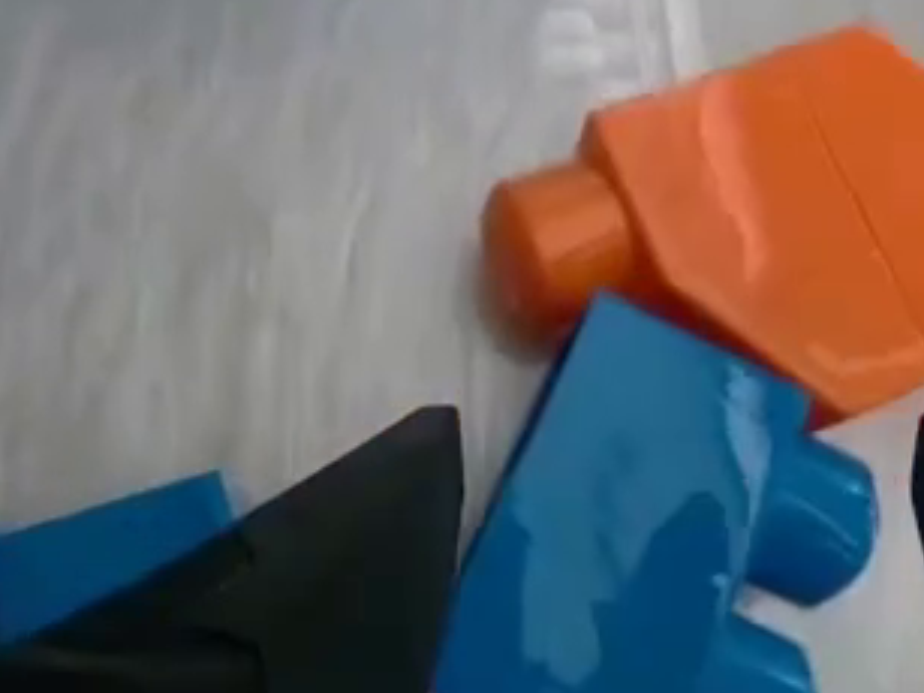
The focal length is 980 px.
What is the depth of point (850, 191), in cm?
16.8
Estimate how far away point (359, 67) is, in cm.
19.3
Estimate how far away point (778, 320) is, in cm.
15.7
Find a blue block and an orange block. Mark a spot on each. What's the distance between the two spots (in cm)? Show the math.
Blue block: at (651, 546), depth ≈ 14.2 cm
Orange block: at (829, 209), depth ≈ 16.6 cm
Offset across the image ≈ 6.0 cm
Depth offset = 16.6 - 14.2 = 2.4 cm
Straight-line distance = √(offset across the image² + depth offset²) = √(6.0² + 2.4²) = 6.5 cm
